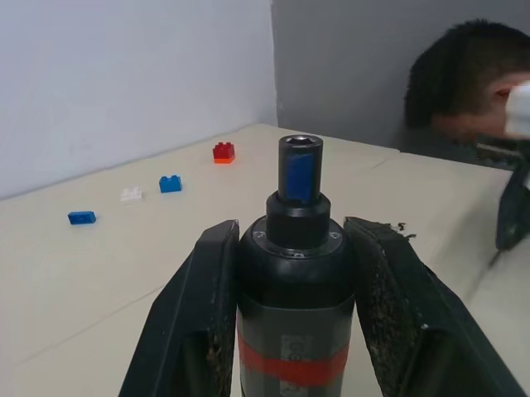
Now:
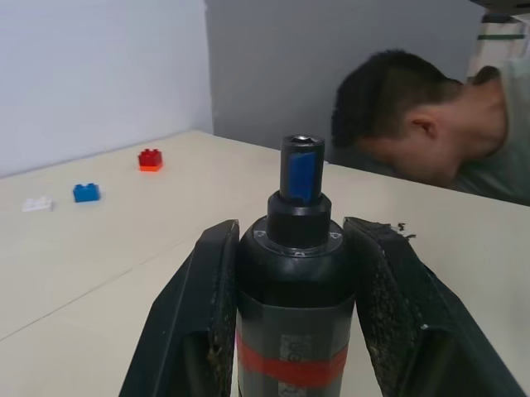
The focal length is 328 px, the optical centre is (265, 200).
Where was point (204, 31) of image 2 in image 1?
[270, 25]
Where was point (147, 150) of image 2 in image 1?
[221, 144]
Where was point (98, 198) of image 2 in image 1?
[180, 189]
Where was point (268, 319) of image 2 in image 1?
on the gripper
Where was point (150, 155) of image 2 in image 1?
[223, 148]
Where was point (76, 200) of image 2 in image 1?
[162, 191]
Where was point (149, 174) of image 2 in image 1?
[223, 166]
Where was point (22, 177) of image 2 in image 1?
[115, 171]
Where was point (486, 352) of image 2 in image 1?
on the gripper
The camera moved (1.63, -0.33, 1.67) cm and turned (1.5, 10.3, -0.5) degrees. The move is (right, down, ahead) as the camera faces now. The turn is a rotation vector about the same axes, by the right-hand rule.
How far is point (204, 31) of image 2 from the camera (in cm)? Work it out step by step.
Match in image 1: (270, 25)
Lens distortion: small
Without the rotation = (270, 25) rotated by (-1.5, -10.3, 0.5) degrees = (212, 34)
Parallax in x = 212 - 204 = 8 px, too small to triangulate
Estimated depth ≈ 73.4 cm
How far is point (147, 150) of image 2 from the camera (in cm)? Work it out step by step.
Match in image 1: (221, 144)
Lens distortion: small
Without the rotation = (221, 144) rotated by (-1.5, -10.3, 0.5) degrees = (160, 150)
Parallax in x = 160 - 147 = 13 px
Pixels from centre = 160 - 265 = -105 px
Depth = (focal length × move right - pixels from centre × move ahead) / parallax = (328 × 1.63 - (-105) × 1.67) / 13 = (534.64 - (-175.35)) / 13 = 709.99 / 13 = 54.6 cm
